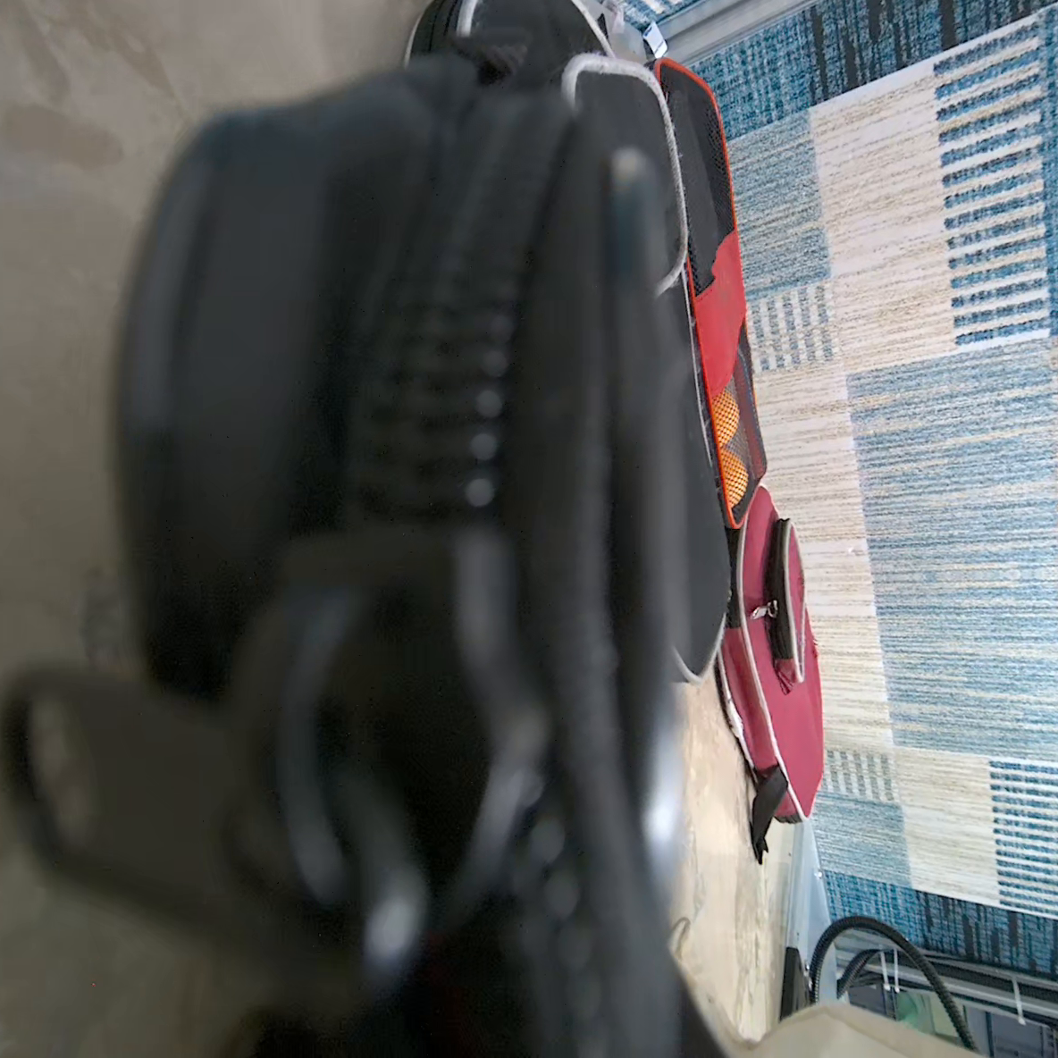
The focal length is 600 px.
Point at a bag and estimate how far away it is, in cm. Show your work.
Pixel: (769, 658)
Endpoints: (751, 503), (786, 821)
Size in pixels = sqrt((786 - 751)^2 + (821 - 503)^2) = 320 px
Real size ≈ 25.6 cm
Distance from the camera = focal length * real size / size in pixels = 600 * 25.6 / 320 = 48.0 cm
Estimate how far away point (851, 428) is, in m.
0.575
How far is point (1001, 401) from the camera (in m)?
0.512
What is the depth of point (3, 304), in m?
0.091
